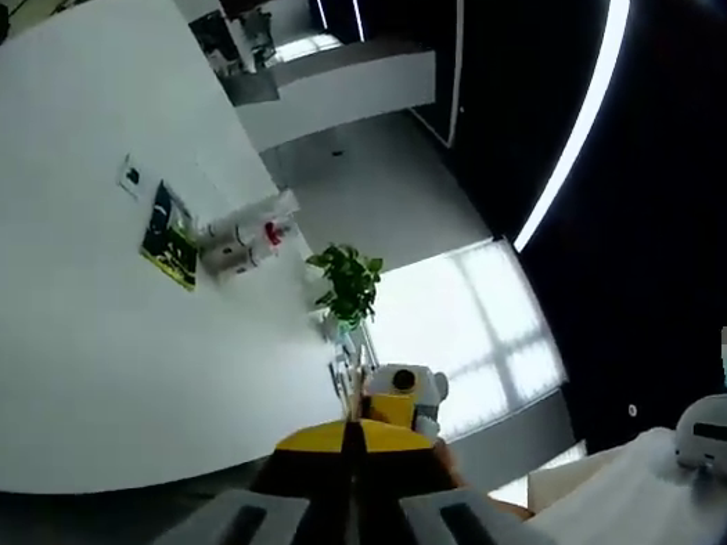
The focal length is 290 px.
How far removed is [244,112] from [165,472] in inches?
119.97

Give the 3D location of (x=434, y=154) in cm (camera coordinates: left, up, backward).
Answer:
(-91.5, 151.9, -346.1)

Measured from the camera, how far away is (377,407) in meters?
0.160

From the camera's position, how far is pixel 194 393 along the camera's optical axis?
11.70 inches

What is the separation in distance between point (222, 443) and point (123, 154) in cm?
41.4

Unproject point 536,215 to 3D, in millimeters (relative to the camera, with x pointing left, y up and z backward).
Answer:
(-1441, 492, -2093)

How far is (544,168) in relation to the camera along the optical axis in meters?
2.200

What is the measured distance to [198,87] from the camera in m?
0.602

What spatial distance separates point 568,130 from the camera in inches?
53.54

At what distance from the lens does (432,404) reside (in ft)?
0.841

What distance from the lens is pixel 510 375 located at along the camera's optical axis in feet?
7.890

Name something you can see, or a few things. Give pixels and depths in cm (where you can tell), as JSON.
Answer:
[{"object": "potted plant", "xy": [344, 280], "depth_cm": 127.0}, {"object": "white wall", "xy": [50, 317]}, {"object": "green poster", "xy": [169, 237], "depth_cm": 34.8}]

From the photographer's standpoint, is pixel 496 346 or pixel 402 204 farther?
pixel 402 204

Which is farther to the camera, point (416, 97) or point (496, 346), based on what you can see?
point (416, 97)

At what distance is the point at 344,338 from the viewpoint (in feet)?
6.062

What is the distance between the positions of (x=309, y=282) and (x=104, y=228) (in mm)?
1231

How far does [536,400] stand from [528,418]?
7.61 inches

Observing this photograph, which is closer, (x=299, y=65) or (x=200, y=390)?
(x=200, y=390)
